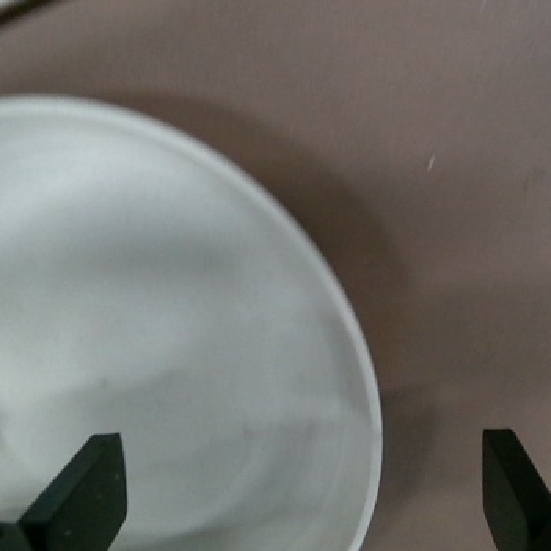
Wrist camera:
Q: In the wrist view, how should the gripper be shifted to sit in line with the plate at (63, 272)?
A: left: 85 millimeters, up: 37 millimeters
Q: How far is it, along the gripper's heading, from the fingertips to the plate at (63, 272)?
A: approximately 50 millimeters
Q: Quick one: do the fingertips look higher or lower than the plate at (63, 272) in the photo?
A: lower
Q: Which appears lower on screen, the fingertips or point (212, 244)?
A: the fingertips
